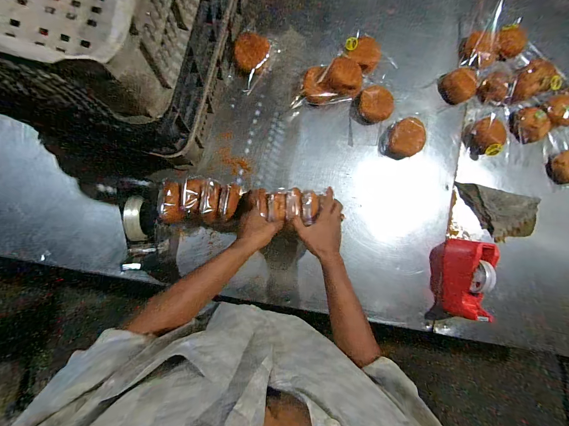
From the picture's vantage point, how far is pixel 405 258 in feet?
2.222

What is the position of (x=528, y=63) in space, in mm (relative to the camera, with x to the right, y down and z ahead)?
(684, -421, 702)

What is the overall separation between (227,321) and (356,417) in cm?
20.3

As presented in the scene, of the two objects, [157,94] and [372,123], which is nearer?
[157,94]

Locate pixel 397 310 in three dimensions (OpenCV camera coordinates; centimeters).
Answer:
(29.9, 25.8, 66.4)

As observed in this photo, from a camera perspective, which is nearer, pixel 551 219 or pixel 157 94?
pixel 157 94

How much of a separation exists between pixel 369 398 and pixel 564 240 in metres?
0.991

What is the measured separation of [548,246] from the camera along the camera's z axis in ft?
2.906

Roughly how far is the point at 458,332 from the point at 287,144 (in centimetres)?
66.8

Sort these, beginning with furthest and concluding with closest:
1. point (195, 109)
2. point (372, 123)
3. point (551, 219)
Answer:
1. point (551, 219)
2. point (372, 123)
3. point (195, 109)

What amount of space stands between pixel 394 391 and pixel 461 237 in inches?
20.41

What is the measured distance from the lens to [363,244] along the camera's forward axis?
0.666 metres

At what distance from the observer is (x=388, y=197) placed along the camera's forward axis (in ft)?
2.288

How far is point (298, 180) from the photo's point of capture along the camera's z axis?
67.8 centimetres

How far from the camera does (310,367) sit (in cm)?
31.6

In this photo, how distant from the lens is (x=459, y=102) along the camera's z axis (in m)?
0.717

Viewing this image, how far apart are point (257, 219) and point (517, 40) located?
89.2cm

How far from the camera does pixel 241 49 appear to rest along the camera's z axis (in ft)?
2.100

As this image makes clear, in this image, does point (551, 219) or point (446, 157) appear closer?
point (446, 157)

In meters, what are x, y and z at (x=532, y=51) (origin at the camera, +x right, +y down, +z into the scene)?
(0.700, -0.456, 0.705)

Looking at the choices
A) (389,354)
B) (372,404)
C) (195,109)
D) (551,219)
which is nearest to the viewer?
(372,404)

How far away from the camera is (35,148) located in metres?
0.594

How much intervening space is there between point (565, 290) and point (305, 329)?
1.025 m
